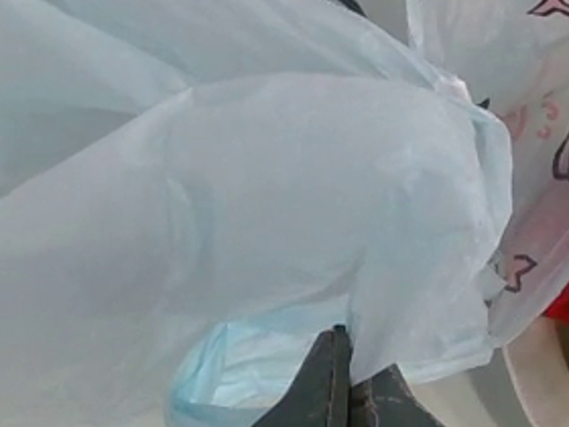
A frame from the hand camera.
How far from the camera would you say point 529,104 is?
0.353 m
How far from the camera would you say point 547,417 is?
0.343 m
How far from the camera would you say point 557,35 is?
0.347 m
How far from the camera would you say point 527,360 is?
0.347 m
